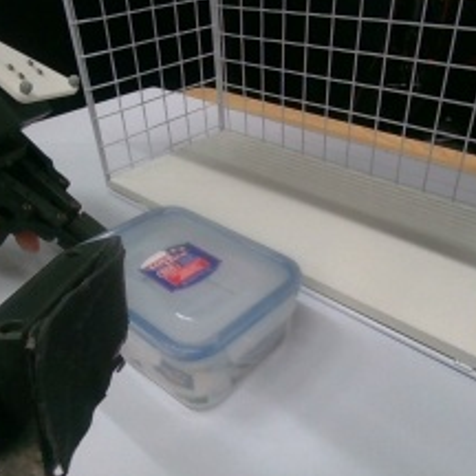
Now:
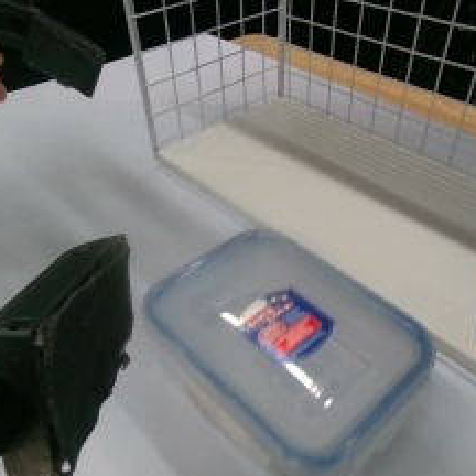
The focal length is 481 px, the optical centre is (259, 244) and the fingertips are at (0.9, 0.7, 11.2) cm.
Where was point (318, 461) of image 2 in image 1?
[199, 349]
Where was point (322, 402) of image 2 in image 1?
[204, 313]
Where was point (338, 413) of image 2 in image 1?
[216, 320]
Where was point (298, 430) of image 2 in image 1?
[184, 332]
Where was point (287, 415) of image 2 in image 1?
[176, 323]
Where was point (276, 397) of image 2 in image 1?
[168, 312]
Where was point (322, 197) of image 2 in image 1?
[258, 203]
